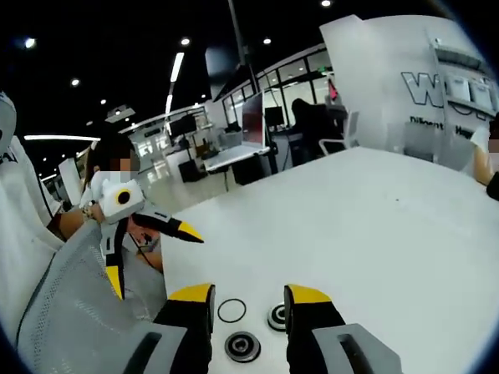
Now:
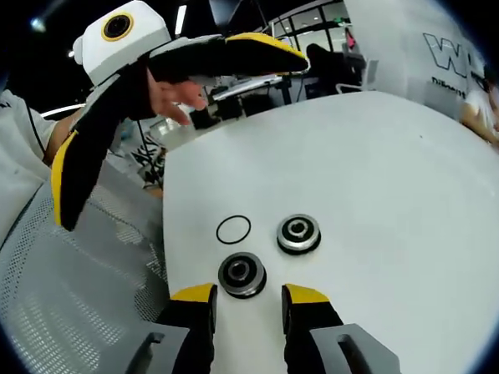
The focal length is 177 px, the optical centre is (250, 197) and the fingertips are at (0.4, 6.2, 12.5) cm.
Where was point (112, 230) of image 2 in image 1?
[120, 302]
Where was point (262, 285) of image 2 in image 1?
[258, 353]
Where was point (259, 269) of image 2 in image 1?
[255, 343]
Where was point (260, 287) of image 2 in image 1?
[257, 355]
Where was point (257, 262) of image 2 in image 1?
[254, 338]
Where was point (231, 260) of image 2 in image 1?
[234, 337]
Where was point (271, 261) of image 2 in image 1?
[264, 337]
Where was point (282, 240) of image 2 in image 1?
[272, 323]
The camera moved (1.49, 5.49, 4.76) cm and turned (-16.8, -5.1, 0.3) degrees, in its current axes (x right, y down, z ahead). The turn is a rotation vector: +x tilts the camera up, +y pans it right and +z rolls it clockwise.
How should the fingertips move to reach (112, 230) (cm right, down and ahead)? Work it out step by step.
Same point in image 1: (120, 302)
Lens distortion: too large to triangulate
Estimated depth ≈ 18.3 cm
Right of the camera ≈ -18.7 cm
Down from the camera ≈ 4.5 cm
From the fingertips = (right, down, depth) - fingertips = (-18.7, 4.5, 18.3) - (0.4, 6.2, 12.5) = (-19.1, -1.7, 5.8) cm
Between the fingers? no
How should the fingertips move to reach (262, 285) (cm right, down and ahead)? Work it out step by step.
Same point in image 1: (258, 353)
Lens distortion: too large to triangulate
Estimated depth ≈ 14.0 cm
Right of the camera ≈ 1.0 cm
Down from the camera ≈ 7.6 cm
From the fingertips = (right, down, depth) - fingertips = (1.0, 7.6, 14.0) - (0.4, 6.2, 12.5) = (0.6, 1.4, 1.5) cm
Between the fingers? maybe
